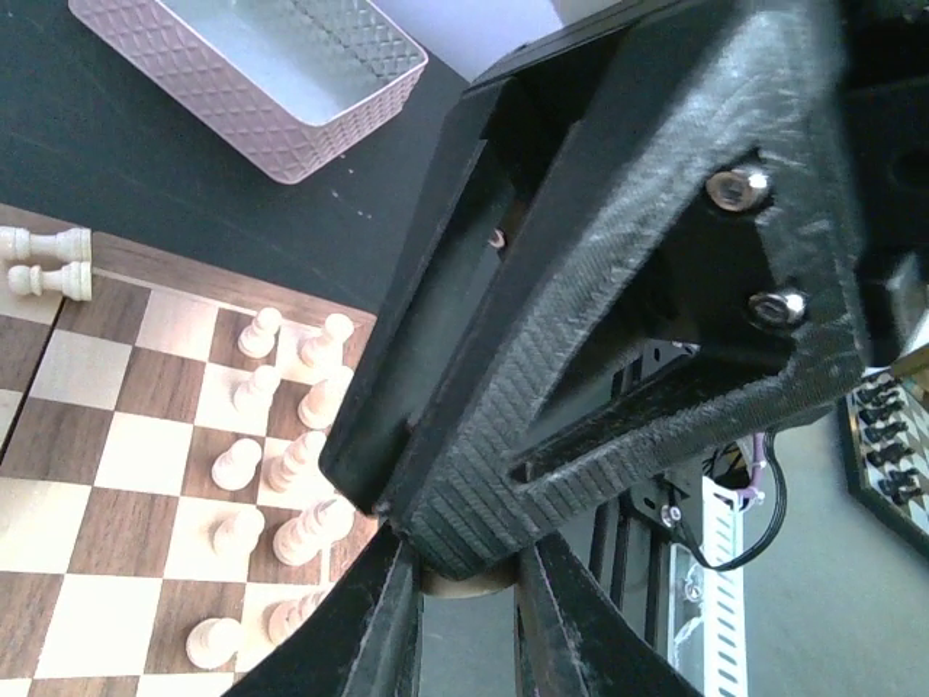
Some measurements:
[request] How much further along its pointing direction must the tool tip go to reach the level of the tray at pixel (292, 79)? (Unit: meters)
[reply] ~0.391 m
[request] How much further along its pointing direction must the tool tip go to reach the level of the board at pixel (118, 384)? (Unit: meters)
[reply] ~0.125 m
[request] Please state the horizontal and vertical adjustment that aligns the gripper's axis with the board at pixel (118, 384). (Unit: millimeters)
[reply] left: 143 mm, then down: 38 mm
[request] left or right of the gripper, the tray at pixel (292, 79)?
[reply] left
